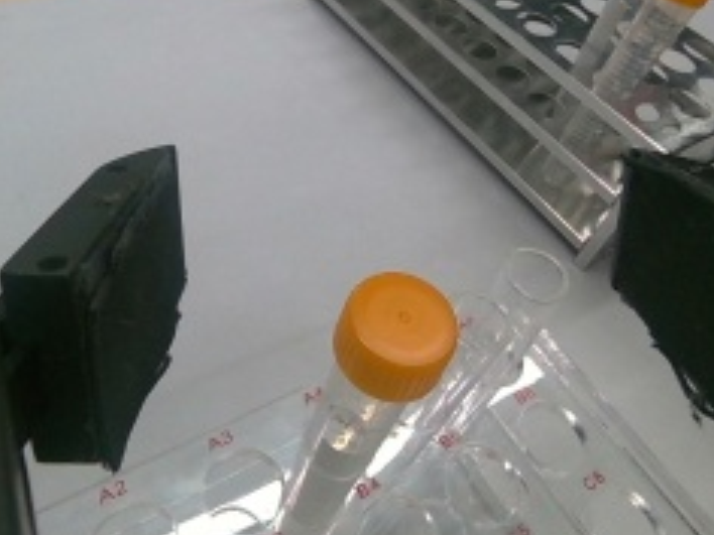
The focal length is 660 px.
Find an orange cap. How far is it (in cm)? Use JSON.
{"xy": [397, 324], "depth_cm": 11.3}
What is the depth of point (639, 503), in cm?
15.2
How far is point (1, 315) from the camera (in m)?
0.068
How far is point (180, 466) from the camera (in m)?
0.142
